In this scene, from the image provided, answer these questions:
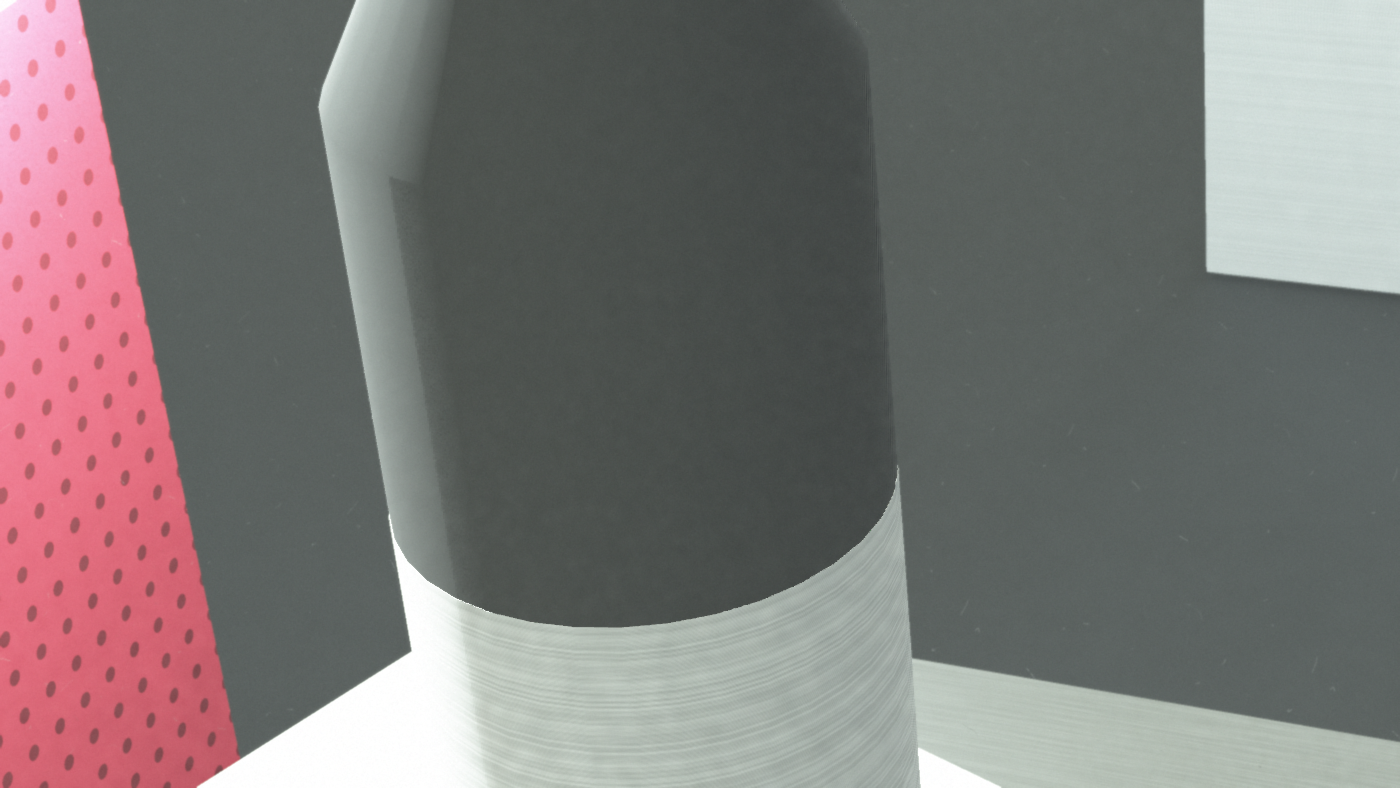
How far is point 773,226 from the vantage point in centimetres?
45.1

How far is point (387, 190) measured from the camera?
45.2cm

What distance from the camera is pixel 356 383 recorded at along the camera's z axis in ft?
11.113

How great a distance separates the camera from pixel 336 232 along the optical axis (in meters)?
3.725

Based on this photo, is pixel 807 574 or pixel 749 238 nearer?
pixel 749 238

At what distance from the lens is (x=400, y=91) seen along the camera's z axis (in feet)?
1.472

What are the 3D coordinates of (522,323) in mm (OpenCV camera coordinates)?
(-27, -11, 451)

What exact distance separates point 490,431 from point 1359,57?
2869 millimetres

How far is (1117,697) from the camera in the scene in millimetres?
1401

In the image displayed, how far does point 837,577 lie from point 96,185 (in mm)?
1069

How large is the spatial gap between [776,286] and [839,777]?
0.317 feet

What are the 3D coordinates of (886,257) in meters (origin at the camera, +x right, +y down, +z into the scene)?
(0.221, -0.162, 3.530)

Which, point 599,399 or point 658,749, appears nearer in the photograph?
point 599,399

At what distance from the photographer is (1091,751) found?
1.367 meters

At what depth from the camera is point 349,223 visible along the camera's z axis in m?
0.468

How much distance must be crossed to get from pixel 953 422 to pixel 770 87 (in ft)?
9.049

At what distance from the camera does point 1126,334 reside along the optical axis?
10.890ft

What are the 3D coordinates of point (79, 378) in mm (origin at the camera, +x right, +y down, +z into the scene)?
(-313, -8, 1506)

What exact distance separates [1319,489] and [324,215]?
54.12 inches

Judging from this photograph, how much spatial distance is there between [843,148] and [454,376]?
7.0cm
